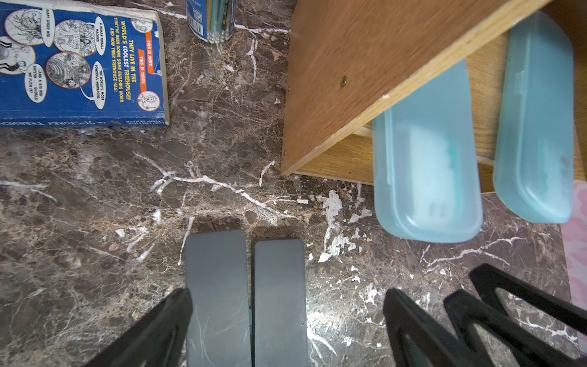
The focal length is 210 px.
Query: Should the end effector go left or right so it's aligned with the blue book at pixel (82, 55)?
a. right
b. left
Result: b. left
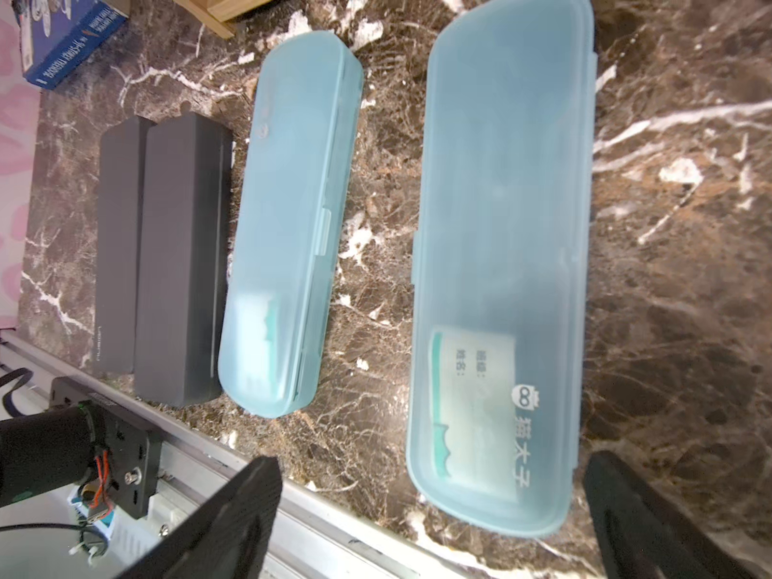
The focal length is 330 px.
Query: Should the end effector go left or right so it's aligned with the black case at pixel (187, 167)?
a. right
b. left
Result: b. left
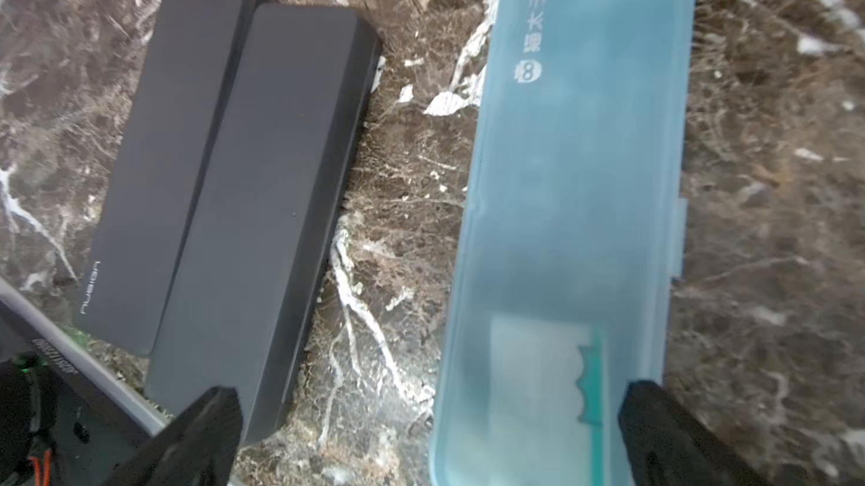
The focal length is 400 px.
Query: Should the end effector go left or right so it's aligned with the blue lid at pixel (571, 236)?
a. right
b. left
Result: a. right
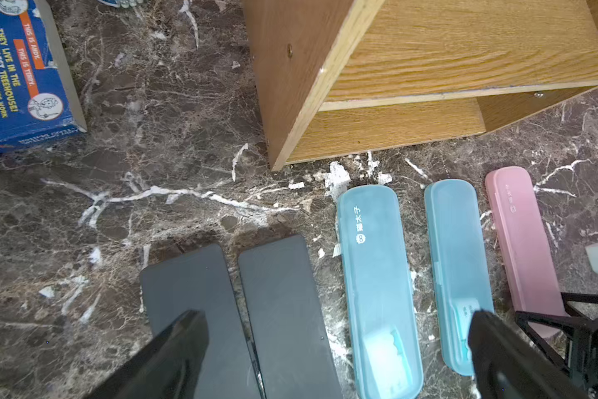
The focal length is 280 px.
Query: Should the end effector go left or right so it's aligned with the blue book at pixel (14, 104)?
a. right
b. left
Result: b. left
